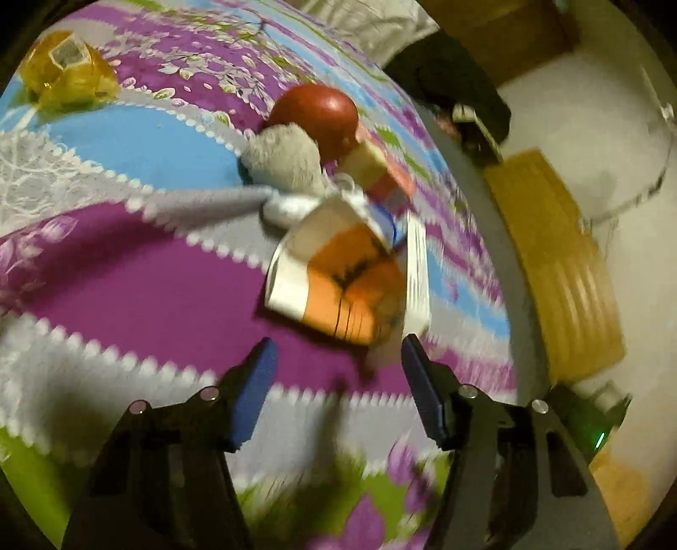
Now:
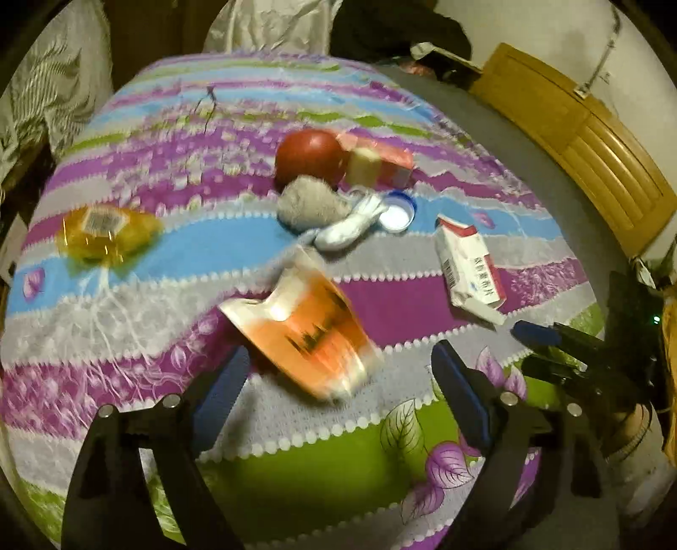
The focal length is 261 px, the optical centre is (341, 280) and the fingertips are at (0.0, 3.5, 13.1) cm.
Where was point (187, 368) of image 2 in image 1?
[4, 276]
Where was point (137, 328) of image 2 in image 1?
[11, 193]
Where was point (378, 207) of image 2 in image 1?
[361, 207]
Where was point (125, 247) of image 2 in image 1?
[67, 93]
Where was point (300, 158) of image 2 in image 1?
[306, 108]
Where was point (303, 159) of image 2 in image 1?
[308, 110]
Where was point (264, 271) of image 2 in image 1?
[181, 199]
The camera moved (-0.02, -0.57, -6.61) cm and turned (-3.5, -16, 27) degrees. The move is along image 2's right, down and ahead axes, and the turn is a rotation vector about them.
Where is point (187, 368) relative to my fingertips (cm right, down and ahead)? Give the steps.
Same point in image 1: (4, 276)
Lens distortion: too large to triangulate
Depth ≈ 12.2 cm
Right of the camera ≈ -8.7 cm
Down from the camera ≈ 4.9 cm
Offset = (right, down, depth) - fingertips = (-8.7, 4.9, 12.2) - (0.0, 3.5, 13.1) = (-8.7, 1.4, -0.9) cm
If I closed now, would that point be between the fingertips? no
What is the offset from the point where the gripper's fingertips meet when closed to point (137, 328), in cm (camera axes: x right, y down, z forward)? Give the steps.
Same point in image 1: (11, 193)
Lens distortion: too large to triangulate
Depth ≈ 14.0 cm
Right of the camera ≈ -14.4 cm
Down from the camera ≈ 3.4 cm
Offset = (right, down, depth) - fingertips = (-14.4, 3.4, 14.0) - (0.0, 3.5, 13.1) = (-14.4, -0.1, 0.9) cm
If I closed now, would that point be between the fingertips? no
